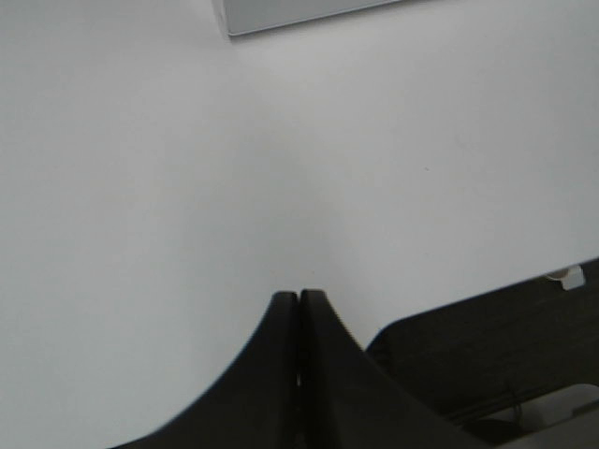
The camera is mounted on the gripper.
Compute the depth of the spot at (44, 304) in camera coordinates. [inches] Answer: 14.9 inches.
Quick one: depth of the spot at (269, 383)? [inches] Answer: 3.0 inches.
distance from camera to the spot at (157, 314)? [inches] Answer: 14.9 inches.
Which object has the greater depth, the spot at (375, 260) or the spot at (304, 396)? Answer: The spot at (375, 260).
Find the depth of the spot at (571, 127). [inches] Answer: 18.0 inches.
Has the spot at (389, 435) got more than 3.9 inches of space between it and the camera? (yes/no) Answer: No.
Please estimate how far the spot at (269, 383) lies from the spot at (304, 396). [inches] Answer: 1.2 inches.
